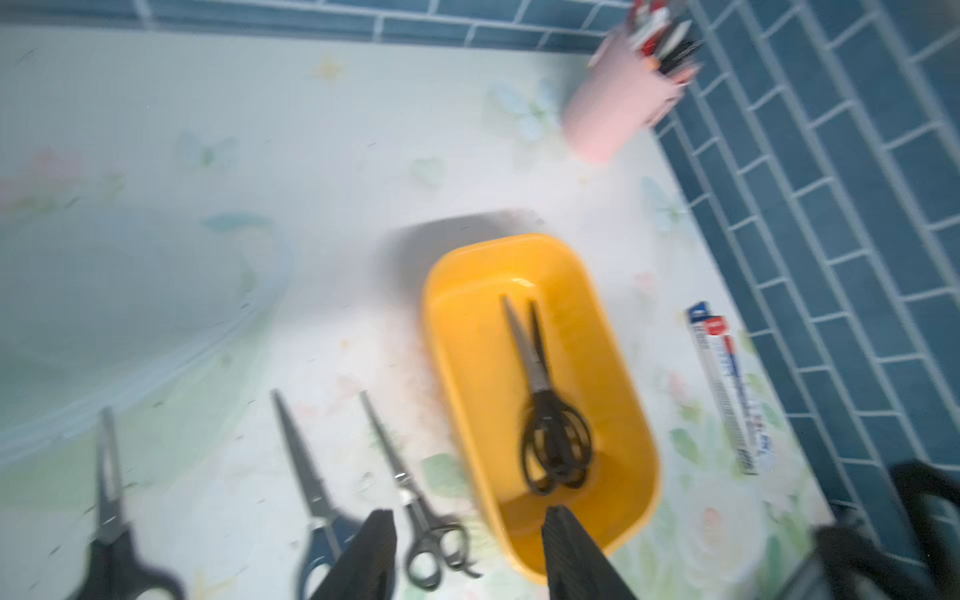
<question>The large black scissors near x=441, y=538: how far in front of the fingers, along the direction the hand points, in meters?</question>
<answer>about 0.104 m</answer>
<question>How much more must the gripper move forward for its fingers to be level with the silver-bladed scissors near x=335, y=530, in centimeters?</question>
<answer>about 9.3 cm</answer>
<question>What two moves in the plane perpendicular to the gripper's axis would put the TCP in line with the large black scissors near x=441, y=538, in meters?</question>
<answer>0.022 m to the left / 0.181 m down</answer>
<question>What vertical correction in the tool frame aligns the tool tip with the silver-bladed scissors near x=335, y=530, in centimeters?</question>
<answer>15.3 cm down</answer>
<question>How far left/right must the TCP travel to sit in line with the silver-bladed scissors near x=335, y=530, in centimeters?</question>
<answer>9.9 cm to the left</answer>
